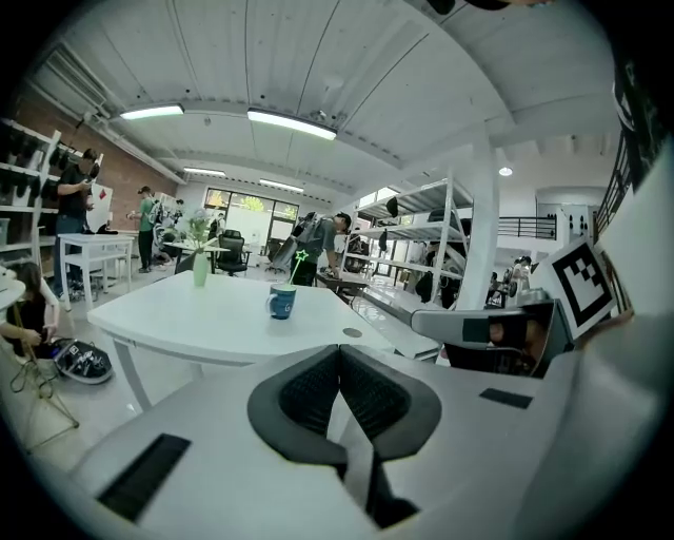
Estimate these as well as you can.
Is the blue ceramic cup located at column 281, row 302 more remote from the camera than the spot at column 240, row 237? Nope.
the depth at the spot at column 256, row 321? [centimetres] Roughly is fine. 46 cm.
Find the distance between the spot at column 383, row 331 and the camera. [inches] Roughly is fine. 92 in.
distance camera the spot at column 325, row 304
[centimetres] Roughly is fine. 76 cm.
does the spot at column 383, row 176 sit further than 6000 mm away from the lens Nope.
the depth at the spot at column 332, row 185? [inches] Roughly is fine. 188 in.
